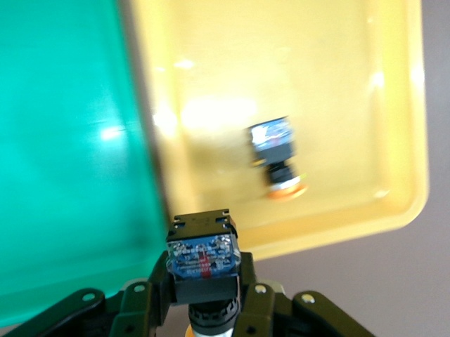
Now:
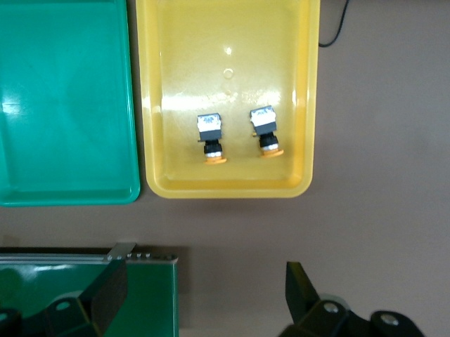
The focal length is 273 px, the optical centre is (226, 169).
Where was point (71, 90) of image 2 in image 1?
[22, 115]
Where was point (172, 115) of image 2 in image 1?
[201, 133]
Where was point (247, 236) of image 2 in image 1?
[339, 295]
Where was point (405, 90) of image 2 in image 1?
out of view
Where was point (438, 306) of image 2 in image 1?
out of view
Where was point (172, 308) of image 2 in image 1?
out of view
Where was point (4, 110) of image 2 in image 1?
out of view
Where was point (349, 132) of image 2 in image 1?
out of view
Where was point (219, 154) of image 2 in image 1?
[296, 181]
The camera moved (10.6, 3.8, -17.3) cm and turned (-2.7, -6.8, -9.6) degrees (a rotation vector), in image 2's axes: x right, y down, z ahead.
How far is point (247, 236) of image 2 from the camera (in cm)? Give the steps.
Match in image 1: (339, 295)
Lens distortion: small
With the camera's turn undone = (339, 295) rotated by (2.7, 6.8, 9.6) degrees = (353, 306)
Parallax in x = 353 - 247 = 106 px
Pixels from centre = 353 - 226 = 127 px
Depth = (focal length * move right - pixels from centre * move ahead) / parallax = (273 * 10.6 - 127 * (-17.3)) / 106 = (2893.8 - (-2197.1)) / 106 = 5090.9 / 106 = 48.0 cm
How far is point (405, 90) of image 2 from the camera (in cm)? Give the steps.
Match in image 1: out of view, so can't triangulate
Estimated depth ~ 43.7 cm
